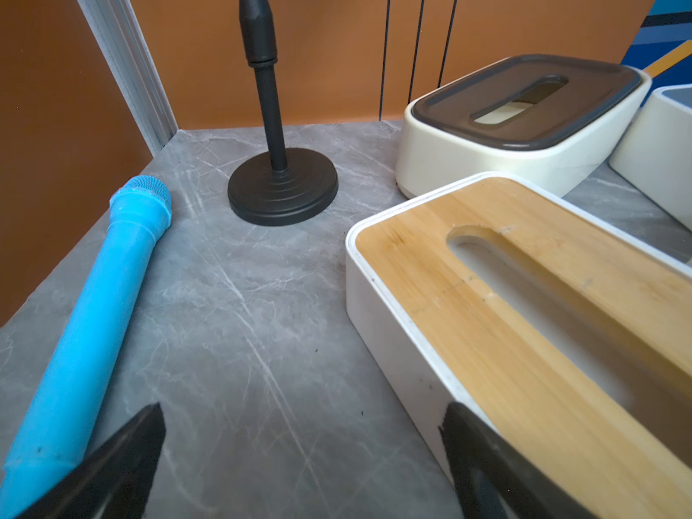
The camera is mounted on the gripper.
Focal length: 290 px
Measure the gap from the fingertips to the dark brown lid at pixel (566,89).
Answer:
33.3 centimetres
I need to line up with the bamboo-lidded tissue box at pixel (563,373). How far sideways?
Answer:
10.0 centimetres to the right
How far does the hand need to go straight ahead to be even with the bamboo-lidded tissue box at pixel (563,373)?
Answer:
1.8 centimetres
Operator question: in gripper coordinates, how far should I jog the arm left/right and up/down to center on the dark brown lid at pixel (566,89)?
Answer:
22.8 centimetres to the right, then 9.4 centimetres up
